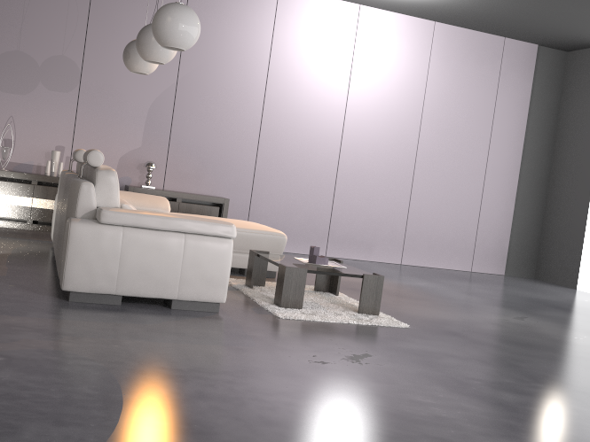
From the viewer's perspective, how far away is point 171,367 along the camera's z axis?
3244mm

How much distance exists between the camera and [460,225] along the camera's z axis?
9.86 meters

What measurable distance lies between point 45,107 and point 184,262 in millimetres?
4418

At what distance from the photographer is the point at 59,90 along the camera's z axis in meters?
8.25

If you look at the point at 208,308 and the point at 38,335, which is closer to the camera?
the point at 38,335

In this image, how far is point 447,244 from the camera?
9826mm

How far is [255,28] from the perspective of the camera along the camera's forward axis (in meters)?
8.83

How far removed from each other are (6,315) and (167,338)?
0.78 metres

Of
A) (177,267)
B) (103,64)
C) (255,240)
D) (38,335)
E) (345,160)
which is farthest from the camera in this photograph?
(345,160)

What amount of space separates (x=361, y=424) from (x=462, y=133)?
293 inches

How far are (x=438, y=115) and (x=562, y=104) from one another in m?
1.80

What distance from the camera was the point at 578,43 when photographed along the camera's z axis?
9.60 metres

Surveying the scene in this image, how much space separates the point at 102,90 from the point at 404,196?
147 inches

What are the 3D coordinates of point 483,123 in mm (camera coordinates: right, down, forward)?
(2371, -1229, 9832)

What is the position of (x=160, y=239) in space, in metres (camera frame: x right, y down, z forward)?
(-0.76, 0.11, 4.47)

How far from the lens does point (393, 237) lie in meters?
9.58

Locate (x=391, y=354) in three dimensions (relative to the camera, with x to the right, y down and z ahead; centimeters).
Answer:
(50, 70, 408)

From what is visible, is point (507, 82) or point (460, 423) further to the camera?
point (507, 82)

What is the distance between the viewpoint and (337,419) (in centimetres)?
281

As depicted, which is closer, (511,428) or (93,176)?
(511,428)

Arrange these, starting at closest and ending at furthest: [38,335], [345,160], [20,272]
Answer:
[38,335]
[20,272]
[345,160]

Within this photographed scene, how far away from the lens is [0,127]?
26.6 ft

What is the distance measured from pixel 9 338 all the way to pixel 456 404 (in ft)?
6.23
